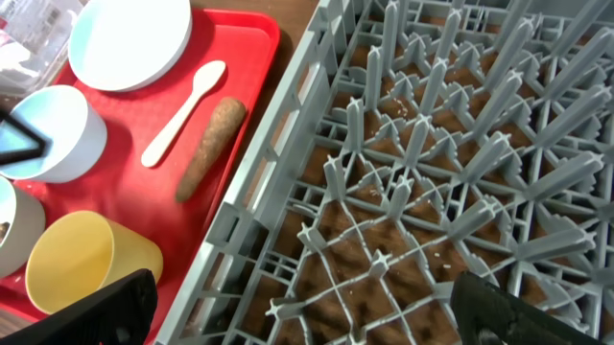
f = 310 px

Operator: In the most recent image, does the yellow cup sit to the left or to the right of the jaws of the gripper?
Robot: left
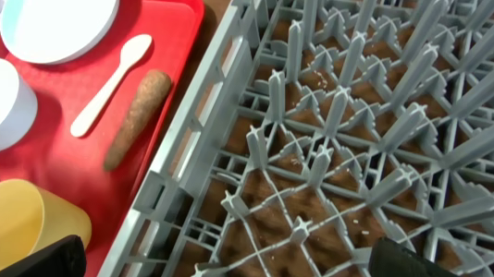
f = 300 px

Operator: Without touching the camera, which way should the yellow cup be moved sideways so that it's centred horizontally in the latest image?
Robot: right
